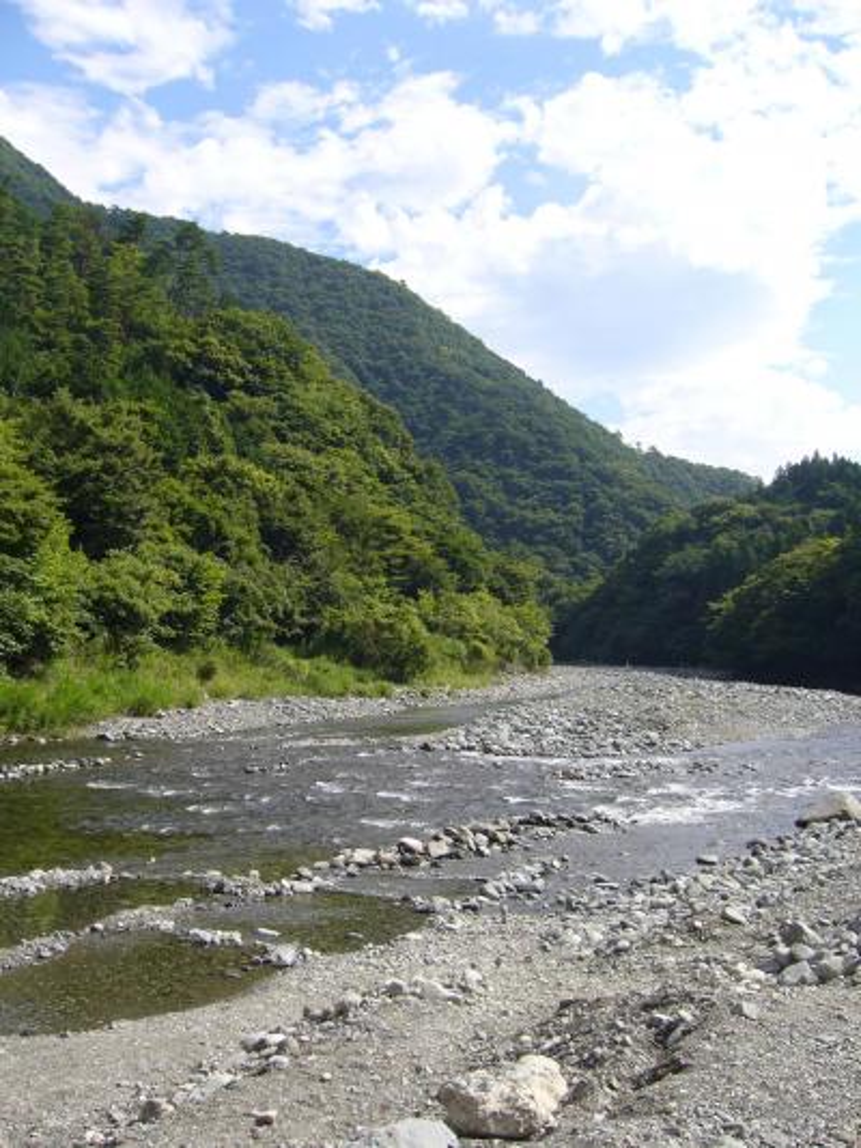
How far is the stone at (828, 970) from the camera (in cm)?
871.9
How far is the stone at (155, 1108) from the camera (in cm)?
740.6
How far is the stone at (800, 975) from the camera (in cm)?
877.3
